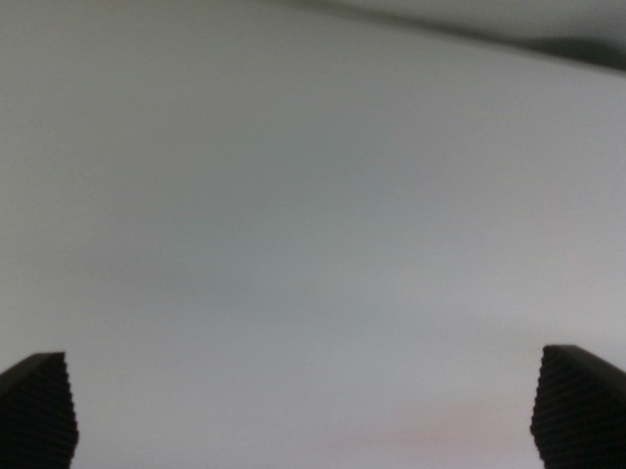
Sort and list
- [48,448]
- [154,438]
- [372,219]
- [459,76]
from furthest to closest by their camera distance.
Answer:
1. [459,76]
2. [372,219]
3. [154,438]
4. [48,448]

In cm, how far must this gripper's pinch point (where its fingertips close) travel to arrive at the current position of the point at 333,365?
25.5

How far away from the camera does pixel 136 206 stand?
0.387 meters

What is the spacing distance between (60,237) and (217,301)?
112 mm

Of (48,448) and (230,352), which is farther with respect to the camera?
(230,352)

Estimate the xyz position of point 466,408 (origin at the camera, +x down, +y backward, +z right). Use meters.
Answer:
(0.107, -0.369, 0.094)

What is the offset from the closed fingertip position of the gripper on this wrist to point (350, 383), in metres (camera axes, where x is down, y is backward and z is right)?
(0.060, -0.248, 0.023)

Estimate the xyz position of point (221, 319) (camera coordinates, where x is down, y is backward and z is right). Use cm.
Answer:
(5.4, -37.0, -5.8)

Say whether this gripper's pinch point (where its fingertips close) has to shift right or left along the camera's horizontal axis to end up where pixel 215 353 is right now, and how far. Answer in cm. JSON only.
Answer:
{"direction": "left", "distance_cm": 6.0}

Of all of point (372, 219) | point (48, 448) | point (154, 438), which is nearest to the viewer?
point (48, 448)

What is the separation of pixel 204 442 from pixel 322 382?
3.16 inches

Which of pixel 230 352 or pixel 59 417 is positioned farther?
pixel 230 352

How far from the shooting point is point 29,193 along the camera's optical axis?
383 millimetres

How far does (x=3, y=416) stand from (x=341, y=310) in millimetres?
294

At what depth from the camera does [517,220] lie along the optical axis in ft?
1.316

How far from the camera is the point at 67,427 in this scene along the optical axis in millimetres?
115

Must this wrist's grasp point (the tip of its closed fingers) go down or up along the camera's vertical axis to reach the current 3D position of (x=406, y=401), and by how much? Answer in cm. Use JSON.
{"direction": "down", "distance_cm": 7.0}

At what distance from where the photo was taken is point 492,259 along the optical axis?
39.3 cm

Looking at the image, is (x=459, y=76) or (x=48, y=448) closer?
(x=48, y=448)

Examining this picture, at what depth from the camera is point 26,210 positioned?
380mm

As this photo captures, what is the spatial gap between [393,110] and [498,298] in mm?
145

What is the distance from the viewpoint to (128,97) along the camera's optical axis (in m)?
0.406

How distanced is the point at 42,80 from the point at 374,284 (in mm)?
268

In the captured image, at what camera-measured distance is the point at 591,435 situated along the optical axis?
0.101 metres

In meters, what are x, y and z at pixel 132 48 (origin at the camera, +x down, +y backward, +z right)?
(-0.132, -0.414, -0.129)

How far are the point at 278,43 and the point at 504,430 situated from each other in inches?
11.60

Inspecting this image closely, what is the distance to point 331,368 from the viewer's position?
1.207 feet
